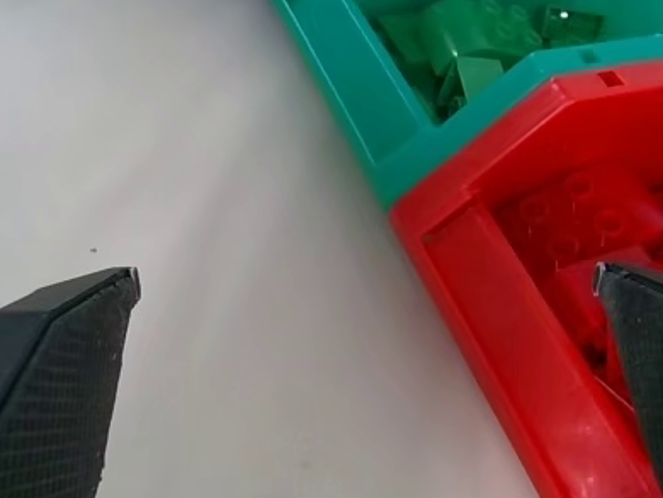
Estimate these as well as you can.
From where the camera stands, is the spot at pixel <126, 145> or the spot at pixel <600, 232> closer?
The spot at pixel <600, 232>
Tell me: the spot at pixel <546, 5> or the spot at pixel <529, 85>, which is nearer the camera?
The spot at pixel <529, 85>
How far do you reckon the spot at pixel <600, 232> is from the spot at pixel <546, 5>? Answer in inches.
6.4 inches
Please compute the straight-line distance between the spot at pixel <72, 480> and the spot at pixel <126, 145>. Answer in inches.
7.8 inches
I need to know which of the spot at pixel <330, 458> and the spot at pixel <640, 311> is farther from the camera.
The spot at pixel <330, 458>
